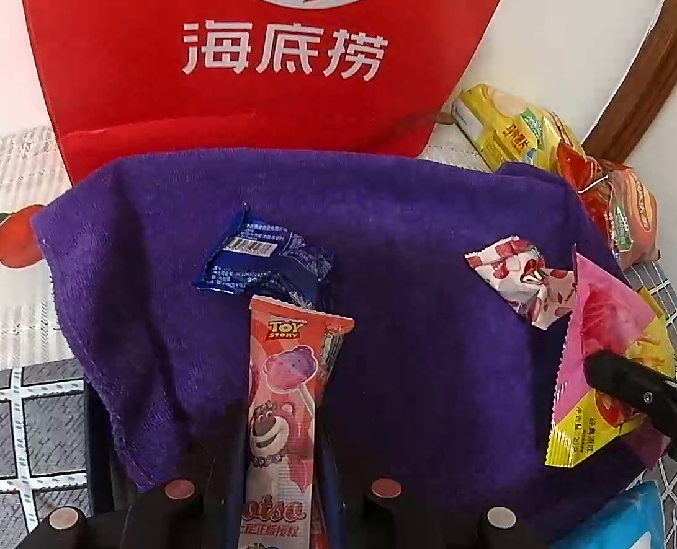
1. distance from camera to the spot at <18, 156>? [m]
approximately 0.188 metres
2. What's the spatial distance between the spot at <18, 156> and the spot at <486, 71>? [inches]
approximately 17.1 inches
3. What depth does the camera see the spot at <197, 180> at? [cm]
approximately 17.0 centimetres
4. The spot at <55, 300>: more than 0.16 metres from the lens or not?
no
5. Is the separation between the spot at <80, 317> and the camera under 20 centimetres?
yes
